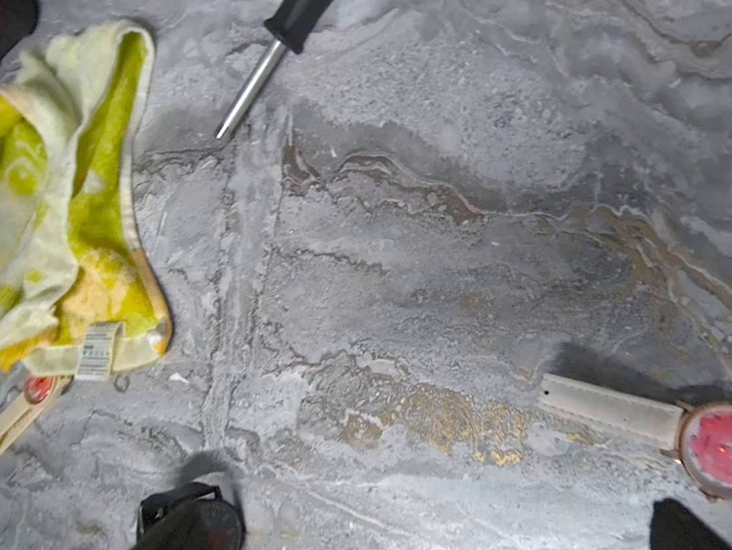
**Question:** Depth difference? the surface at (x=82, y=146) vs. the surface at (x=459, y=54). Report lengths in m. Roughly is fine.
**Answer:** 0.10m

**Question:** Depth difference? the surface at (x=68, y=272) vs. the surface at (x=422, y=507). Report lengths in m. Roughly is fine.
**Answer:** 0.13m

**Question:** What's the camera depth reading for the surface at (x=493, y=501) in m? Roughly is fine.
**Answer:** 0.19m

**Question:** What distance separates the surface at (x=493, y=501) from the surface at (x=68, y=272) in m? Roughly is fine.
**Answer:** 0.31m

**Question:** Is the camera more than 0.3m away from the surface at (x=391, y=375)? Answer yes or no.
**Answer:** No

**Question:** Estimate depth: the surface at (x=661, y=40). Report lengths in m. Roughly is fine.
**Answer:** 0.17m

